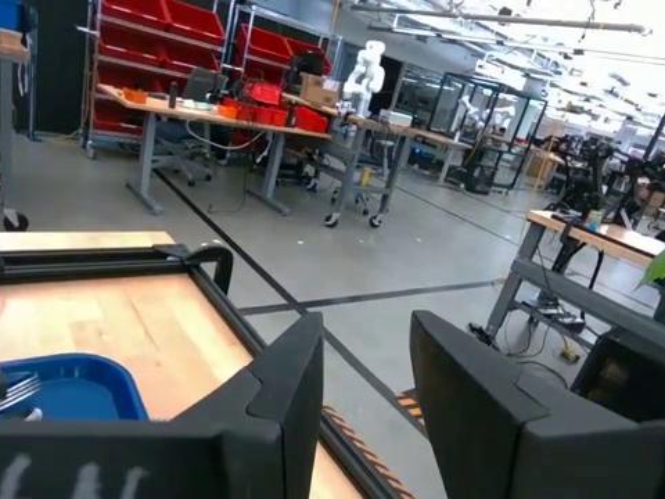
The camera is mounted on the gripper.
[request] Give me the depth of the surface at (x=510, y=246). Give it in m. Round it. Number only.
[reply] 4.7
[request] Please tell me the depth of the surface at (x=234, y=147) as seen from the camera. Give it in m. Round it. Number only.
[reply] 3.7
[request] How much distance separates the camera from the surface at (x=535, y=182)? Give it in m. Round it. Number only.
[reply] 5.5
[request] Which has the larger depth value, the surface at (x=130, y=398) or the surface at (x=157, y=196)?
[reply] surface at (x=157, y=196)
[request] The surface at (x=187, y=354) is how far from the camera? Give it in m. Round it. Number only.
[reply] 0.6
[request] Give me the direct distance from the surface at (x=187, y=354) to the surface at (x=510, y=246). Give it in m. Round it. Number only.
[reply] 4.6
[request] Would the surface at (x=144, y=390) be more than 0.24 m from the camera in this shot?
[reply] yep
